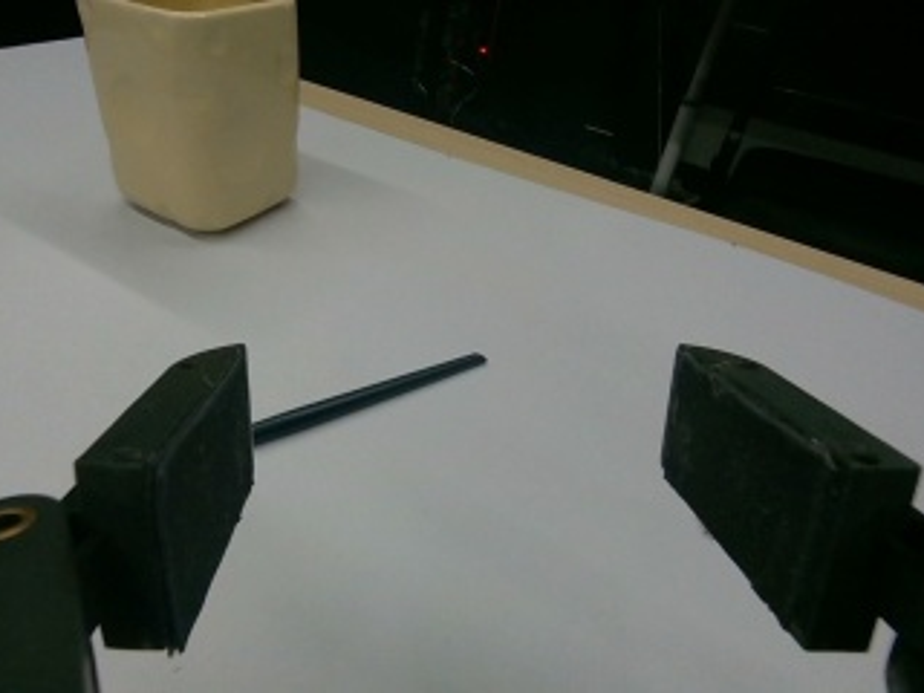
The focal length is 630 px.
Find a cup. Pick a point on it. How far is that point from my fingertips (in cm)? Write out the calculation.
Where the fingertips would meet: pixel (455, 382), depth ~ 11.2 cm
Cup: pixel (192, 59), depth ~ 27.4 cm
Forward = object depth - fingertip depth = 27.4 - 11.2 = 16.2 cm
Right of the fingertips ~ -10.3 cm
Down from the fingertips ~ -13.2 cm
Straight-line distance = sqrt(forward**2 + right**2 + down**2) = sqrt(16.2**2 + (-10.3)**2 + (-13.2)**2) = 23.3 cm
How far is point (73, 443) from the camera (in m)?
0.222
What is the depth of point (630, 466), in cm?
23.5
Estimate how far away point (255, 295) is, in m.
0.300
